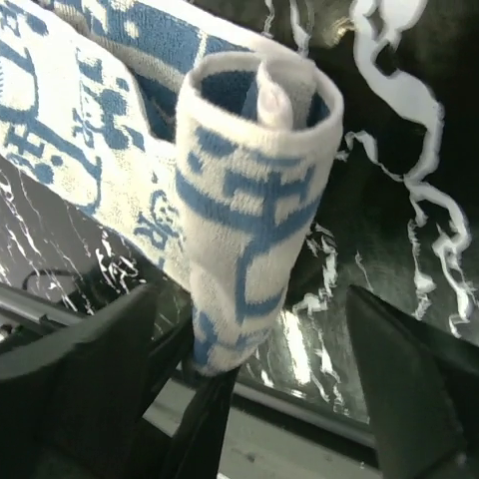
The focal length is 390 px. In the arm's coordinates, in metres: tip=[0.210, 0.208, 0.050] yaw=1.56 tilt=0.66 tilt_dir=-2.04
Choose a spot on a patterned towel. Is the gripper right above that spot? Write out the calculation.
Patterned towel: pixel (169, 120)
Spot straight below the gripper: (302, 244)
Error right in the picture ≈ -0.063 m
Error up in the picture ≈ 0.048 m
Picture right, in the arm's axes = (cos(yaw), sin(yaw)) = (cos(1.56), sin(1.56)) = (0.011, 1.000)
Picture up, in the arm's axes = (-sin(yaw), cos(yaw)) = (-1.000, 0.011)
Move = error right × picture right + error up × picture up = -0.063 × (0.011, 1.000) + 0.048 × (-1.000, 0.011) = (-0.049, -0.062) m
Goal = tip + move = (0.210, 0.208) + (-0.049, -0.062) = (0.161, 0.146) m
Length of the move = √((-0.049)² + (-0.062)²) = 0.079 m
Lined up (within 0.02 m)? 0.079 ≥ 0.02, so no
